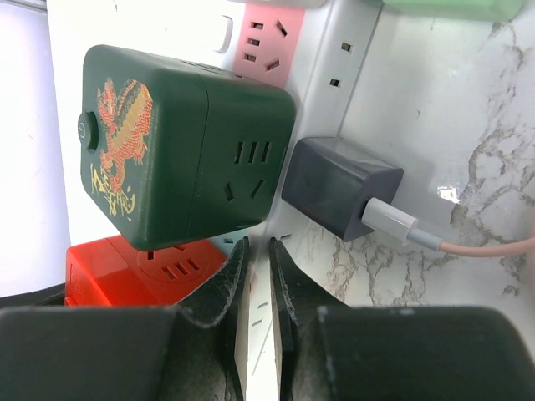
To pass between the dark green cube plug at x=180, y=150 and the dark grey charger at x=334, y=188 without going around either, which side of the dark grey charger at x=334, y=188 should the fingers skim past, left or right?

left

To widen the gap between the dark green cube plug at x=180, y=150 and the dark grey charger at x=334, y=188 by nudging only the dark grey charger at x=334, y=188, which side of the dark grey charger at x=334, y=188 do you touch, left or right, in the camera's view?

left

